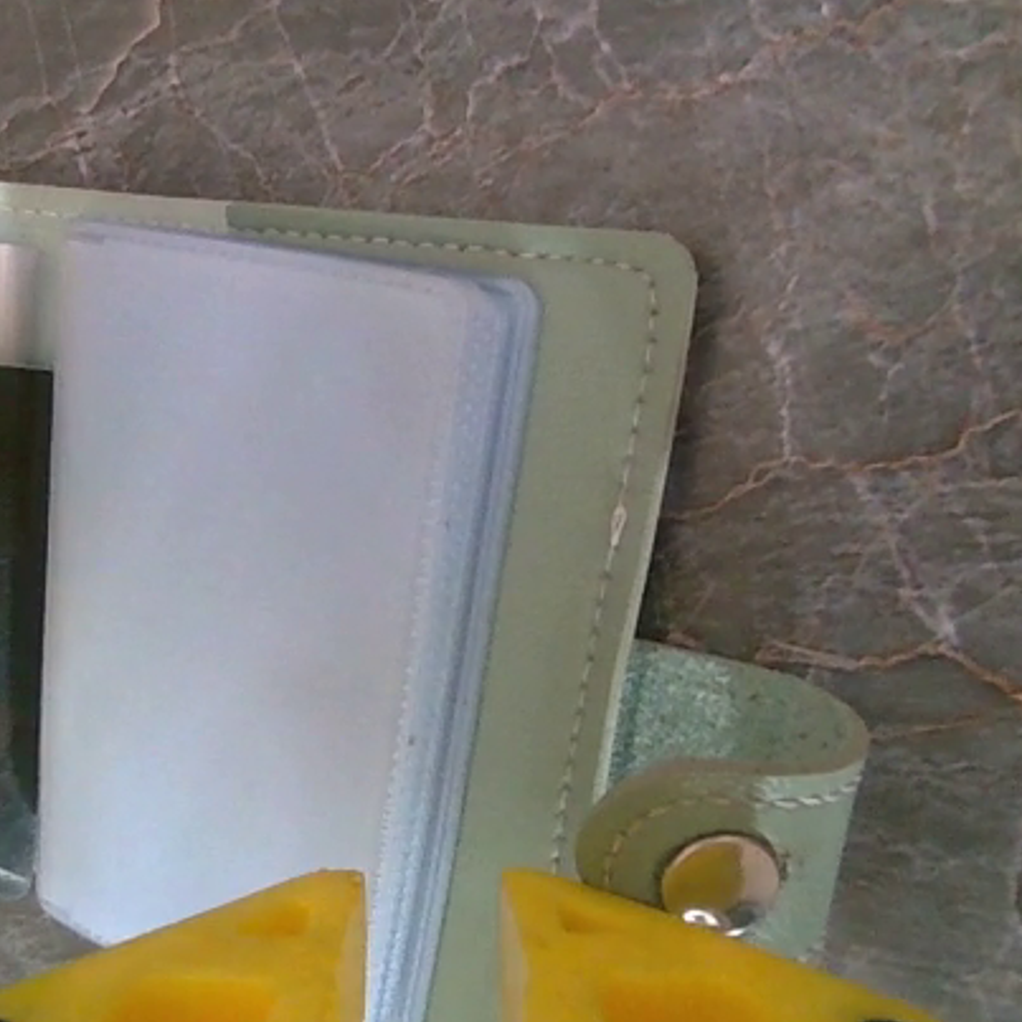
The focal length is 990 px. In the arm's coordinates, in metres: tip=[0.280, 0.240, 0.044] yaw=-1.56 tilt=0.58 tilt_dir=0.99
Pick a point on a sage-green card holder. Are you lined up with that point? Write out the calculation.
Sage-green card holder: pixel (620, 754)
Spot straight below the gripper: (527, 830)
Error right in the image ≈ 0.009 m
Error up in the image ≈ 0.009 m
Image right, in the arm's axes = (cos(yaw), sin(yaw)) = (cos(-1.56), sin(-1.56)) = (0.011, -1.000)
Image up, in the arm's axes = (-sin(yaw), cos(yaw)) = (1.000, 0.011)
Move = error right × image right + error up × image up = 0.009 × (0.011, -1.000) + 0.009 × (1.000, 0.011) = (0.009, -0.009) m
New position = tip + move = (0.280, 0.240) + (0.009, -0.009) = (0.289, 0.231) m
Distance to move = √(0.009² + (-0.009)²) = 0.013 m
Lined up (within 0.02 m)? 0.013 < 0.02, so yes
